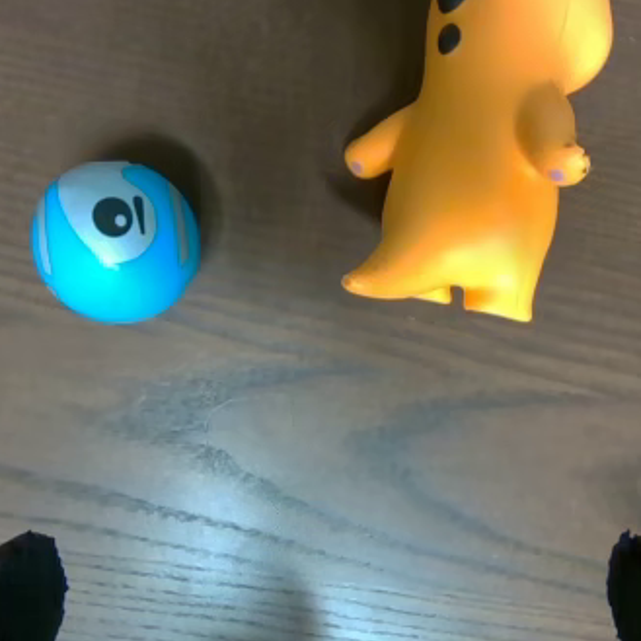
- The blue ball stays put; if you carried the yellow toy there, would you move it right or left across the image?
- left
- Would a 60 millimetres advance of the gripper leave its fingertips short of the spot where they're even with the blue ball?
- yep
